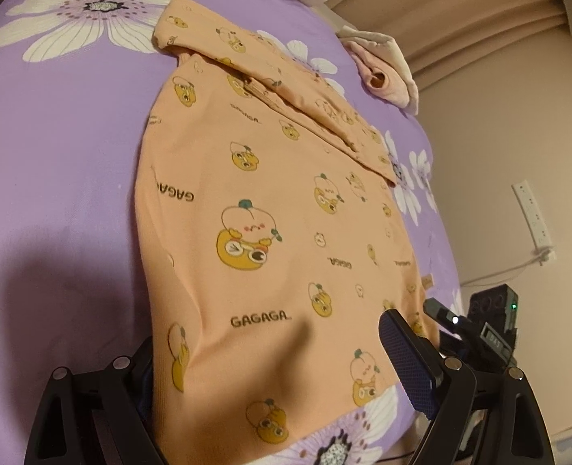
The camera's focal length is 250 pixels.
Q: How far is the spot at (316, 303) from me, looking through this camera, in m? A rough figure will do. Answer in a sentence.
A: I'd estimate 0.16 m.
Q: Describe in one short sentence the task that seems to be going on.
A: A robot or hand-held gripper seems to be folding a piece of clothing on a bed.
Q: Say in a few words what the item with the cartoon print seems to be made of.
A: Soft, stretchy fabric
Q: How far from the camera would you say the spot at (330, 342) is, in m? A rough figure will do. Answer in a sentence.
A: The depth is 0.16 m.
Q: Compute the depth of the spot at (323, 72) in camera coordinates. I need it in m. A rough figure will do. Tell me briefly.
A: About 0.42 m from the camera.
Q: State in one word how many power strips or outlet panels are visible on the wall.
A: One
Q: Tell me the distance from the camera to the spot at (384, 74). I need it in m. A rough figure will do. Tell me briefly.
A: Approximately 0.48 m.
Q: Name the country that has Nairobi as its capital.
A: Kenya
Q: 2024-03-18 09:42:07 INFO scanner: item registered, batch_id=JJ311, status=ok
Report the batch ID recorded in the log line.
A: The batch ID is JJ311.
